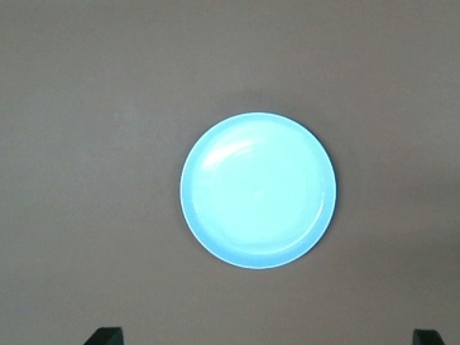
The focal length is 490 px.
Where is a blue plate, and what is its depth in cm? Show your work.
Pixel: (259, 182)
Endpoints: (258, 113), (258, 268)
Size in pixels = 268 - 113 = 155 px
Real size: about 18.5 cm
Distance from the camera = focal length * real size / size in pixels = 490 * 18.5 / 155 = 58.5 cm
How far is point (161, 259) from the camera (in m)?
0.601
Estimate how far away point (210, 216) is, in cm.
59.3
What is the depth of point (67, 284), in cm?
60.5
